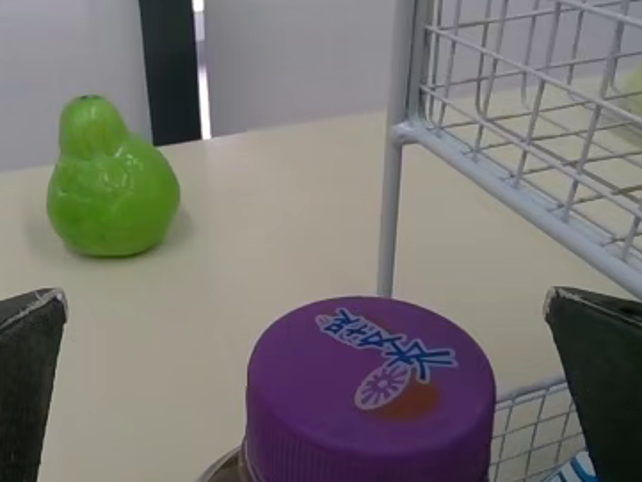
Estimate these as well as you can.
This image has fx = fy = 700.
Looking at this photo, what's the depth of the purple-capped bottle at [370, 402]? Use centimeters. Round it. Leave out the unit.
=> 7
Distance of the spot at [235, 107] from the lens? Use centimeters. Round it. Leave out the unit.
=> 68
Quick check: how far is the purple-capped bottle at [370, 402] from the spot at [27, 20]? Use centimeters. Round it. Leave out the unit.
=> 61
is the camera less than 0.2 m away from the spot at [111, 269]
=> No
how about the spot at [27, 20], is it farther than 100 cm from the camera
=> No
